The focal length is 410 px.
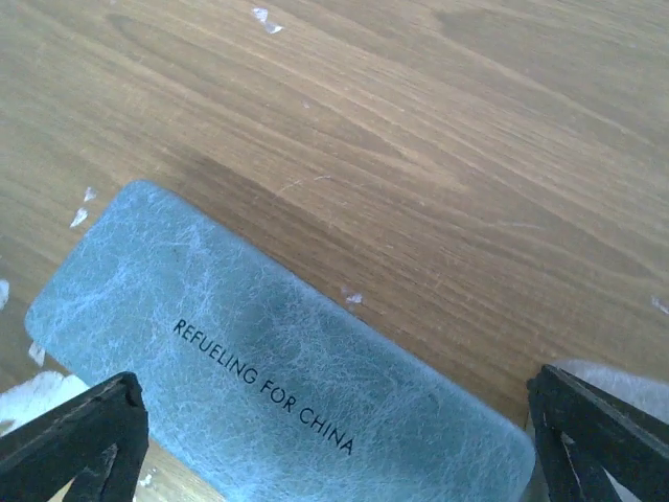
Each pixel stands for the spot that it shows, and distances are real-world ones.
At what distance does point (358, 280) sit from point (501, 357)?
6.1cm

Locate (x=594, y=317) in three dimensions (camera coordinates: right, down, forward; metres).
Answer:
(0.097, 0.024, 0.153)

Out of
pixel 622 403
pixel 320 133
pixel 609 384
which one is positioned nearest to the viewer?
pixel 622 403

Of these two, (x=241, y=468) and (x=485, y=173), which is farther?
(x=485, y=173)

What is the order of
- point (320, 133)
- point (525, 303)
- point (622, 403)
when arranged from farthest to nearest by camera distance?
1. point (320, 133)
2. point (525, 303)
3. point (622, 403)

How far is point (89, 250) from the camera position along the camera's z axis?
136mm

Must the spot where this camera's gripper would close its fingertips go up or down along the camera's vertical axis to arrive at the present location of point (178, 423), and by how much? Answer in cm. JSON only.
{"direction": "down", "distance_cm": 1.9}

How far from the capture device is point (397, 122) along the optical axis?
0.175 metres

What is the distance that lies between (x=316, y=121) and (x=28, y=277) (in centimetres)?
14.0

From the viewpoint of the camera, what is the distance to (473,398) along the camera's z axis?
0.120 m

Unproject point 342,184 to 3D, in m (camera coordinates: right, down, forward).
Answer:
(0.003, -0.028, 0.171)

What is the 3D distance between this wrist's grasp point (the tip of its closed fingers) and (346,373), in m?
0.026

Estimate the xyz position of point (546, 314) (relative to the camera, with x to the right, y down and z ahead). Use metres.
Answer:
(0.080, 0.023, 0.154)

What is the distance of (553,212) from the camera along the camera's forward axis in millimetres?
162

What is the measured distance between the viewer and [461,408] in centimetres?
11.8

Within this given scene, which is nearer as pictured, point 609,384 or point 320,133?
point 609,384

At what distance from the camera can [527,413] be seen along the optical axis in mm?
148

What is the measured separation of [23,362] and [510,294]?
197mm

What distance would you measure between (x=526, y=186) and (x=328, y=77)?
0.097m

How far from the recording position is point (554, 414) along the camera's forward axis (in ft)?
0.282

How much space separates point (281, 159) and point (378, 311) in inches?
2.99

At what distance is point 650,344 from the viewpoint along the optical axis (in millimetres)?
149

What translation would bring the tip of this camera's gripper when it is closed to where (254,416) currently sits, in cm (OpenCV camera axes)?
(-2.5, 1.6, 2.6)

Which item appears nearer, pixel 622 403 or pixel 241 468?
pixel 622 403

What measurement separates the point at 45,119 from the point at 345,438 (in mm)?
193

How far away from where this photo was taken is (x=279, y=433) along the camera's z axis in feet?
0.393

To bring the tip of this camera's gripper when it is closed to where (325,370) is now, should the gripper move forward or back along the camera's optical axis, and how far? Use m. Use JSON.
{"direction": "forward", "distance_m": 0.027}
